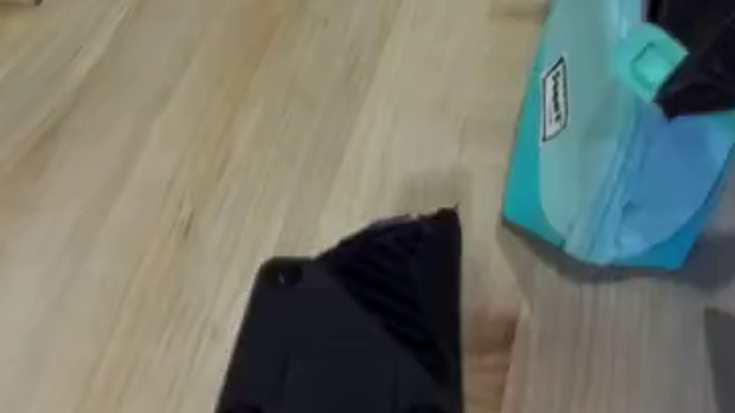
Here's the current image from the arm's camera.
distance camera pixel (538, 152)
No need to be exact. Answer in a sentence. It's about 0.29 metres away.
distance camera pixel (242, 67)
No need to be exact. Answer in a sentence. It's about 0.37 metres away.
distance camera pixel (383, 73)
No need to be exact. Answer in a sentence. It's about 0.35 metres away.
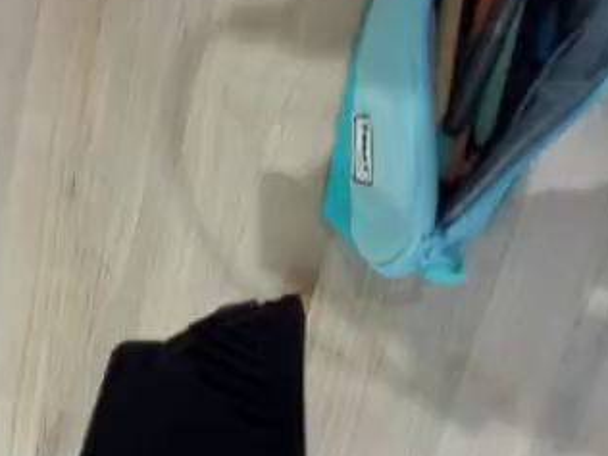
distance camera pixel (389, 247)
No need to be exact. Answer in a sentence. It's about 0.32 metres away.
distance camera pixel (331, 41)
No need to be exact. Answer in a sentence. It's about 0.36 metres away.
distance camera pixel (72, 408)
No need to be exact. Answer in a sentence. It's about 0.42 metres away.
